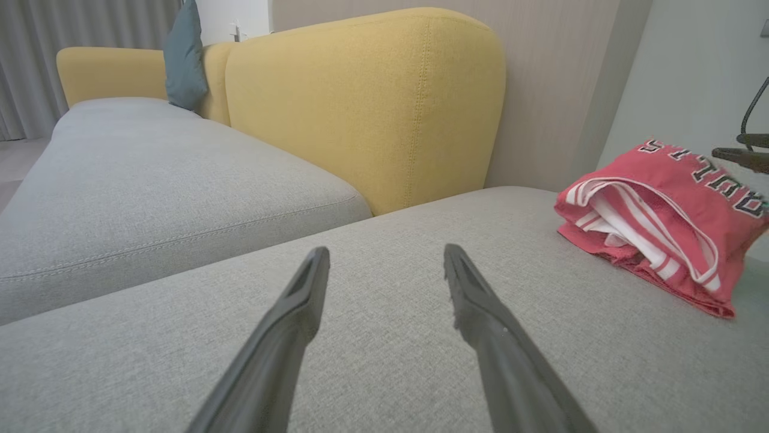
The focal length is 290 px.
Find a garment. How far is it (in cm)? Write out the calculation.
Pixel: (661, 222)
Opposite edges: (636, 274), (697, 154)
Span in the image = √((697 − 636)² + (274 − 154)²) = 135 px
Real span ≈ 13.4 cm
Distance from the camera = focal length × real span ÷ span in the image = 290 × 13.4 ÷ 135 = 28.8 cm
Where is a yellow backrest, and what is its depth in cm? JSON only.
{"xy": [360, 109], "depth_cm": 60.2}
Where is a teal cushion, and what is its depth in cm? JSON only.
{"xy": [185, 57], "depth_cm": 132.8}
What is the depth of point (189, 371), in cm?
15.7
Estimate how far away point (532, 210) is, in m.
0.43
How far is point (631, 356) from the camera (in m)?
0.18
